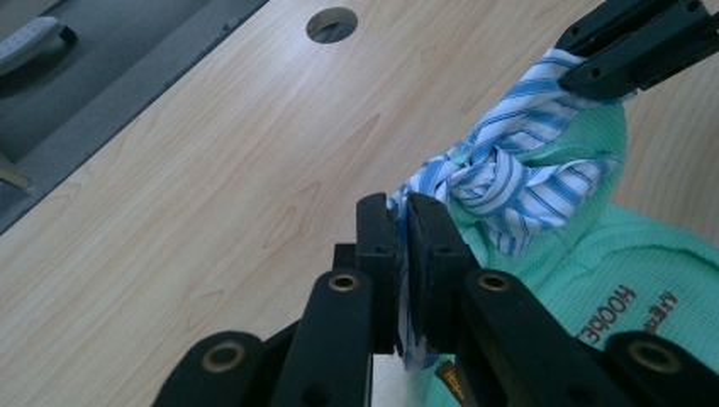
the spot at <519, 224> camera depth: 13.2 centimeters.
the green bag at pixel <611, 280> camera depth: 20.0 centimeters.
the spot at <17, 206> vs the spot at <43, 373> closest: The spot at <43, 373>.
